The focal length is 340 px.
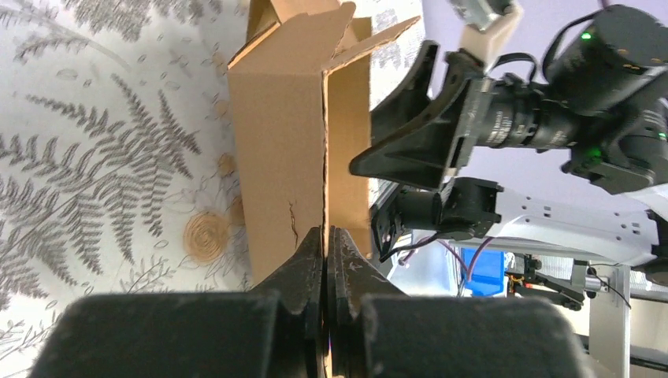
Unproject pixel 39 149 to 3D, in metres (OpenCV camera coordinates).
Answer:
(-0.147, -0.022, 0.166)

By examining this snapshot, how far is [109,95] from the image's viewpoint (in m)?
0.193

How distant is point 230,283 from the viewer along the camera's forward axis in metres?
0.270

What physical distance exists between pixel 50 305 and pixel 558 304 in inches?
57.78

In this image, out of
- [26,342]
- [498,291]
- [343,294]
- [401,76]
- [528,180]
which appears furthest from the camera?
[498,291]

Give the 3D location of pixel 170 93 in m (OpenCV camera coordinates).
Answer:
(-0.110, -0.066, 0.224)

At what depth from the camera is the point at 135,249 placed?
8.13 inches

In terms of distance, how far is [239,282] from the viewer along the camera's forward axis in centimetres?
27.9

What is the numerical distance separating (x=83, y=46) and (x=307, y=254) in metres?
0.179

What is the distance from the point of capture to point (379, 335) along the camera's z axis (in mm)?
31

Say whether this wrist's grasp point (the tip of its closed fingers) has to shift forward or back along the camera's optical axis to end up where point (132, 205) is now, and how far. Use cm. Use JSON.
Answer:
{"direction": "forward", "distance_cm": 5.6}

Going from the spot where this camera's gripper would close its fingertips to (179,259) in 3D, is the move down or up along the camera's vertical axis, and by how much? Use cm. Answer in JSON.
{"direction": "down", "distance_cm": 2.7}

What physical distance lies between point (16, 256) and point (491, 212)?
0.478 metres

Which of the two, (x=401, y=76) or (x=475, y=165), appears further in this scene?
(x=475, y=165)

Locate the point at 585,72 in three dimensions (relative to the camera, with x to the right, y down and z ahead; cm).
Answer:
(17.8, -8.6, 23.9)

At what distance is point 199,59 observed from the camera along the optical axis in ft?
0.796

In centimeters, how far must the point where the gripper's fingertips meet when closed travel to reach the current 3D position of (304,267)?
5.6

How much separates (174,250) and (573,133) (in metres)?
0.330

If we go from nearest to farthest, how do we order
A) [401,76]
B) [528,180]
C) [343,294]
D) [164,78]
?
[343,294]
[164,78]
[401,76]
[528,180]

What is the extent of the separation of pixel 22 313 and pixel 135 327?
192 millimetres

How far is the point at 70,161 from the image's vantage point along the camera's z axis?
0.177 meters

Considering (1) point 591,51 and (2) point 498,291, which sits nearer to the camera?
(1) point 591,51

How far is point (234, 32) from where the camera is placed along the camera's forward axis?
0.270 meters

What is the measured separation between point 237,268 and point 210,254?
31mm

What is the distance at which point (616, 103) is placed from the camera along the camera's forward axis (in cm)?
25.2

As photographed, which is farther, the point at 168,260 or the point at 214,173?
the point at 214,173

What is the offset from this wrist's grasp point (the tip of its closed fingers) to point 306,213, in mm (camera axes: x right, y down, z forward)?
(-12, -9, 15)
